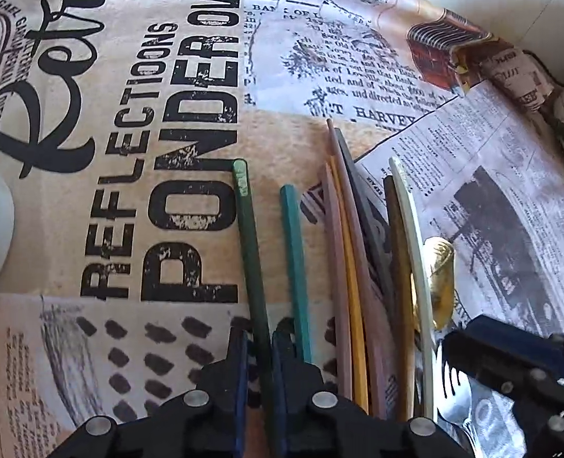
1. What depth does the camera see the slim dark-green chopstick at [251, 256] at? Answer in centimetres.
13.6 cm.
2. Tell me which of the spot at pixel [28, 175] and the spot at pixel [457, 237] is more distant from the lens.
The spot at pixel [457, 237].
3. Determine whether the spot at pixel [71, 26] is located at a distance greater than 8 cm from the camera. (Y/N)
Y.
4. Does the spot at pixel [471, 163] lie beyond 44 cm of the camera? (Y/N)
N.
